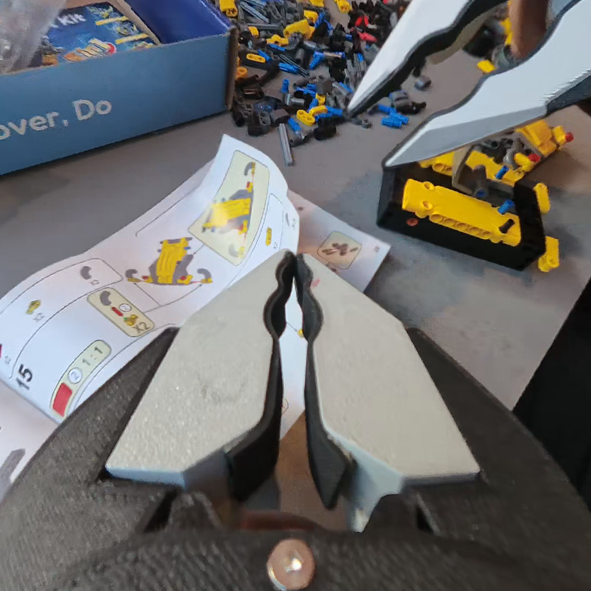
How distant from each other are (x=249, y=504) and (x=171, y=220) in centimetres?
15.2

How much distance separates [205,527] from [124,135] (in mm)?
247

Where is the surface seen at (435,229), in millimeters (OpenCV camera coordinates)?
(87, -42, 244)

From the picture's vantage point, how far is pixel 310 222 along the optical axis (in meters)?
0.25

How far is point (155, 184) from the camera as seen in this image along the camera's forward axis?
23.6 centimetres

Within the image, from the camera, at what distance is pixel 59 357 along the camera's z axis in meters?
0.17

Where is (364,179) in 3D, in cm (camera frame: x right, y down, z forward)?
(4.9, -8.4, 27.9)

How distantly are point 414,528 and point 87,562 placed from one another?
45 millimetres

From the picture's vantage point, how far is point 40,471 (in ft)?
0.21

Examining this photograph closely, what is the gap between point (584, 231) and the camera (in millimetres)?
301

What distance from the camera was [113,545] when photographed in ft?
0.18

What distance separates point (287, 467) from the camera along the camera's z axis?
17.5 cm

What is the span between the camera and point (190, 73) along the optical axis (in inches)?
9.37

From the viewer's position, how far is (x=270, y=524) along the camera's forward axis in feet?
0.53

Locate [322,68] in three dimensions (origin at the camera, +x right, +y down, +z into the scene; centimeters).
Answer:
(2.3, -20.0, 33.9)
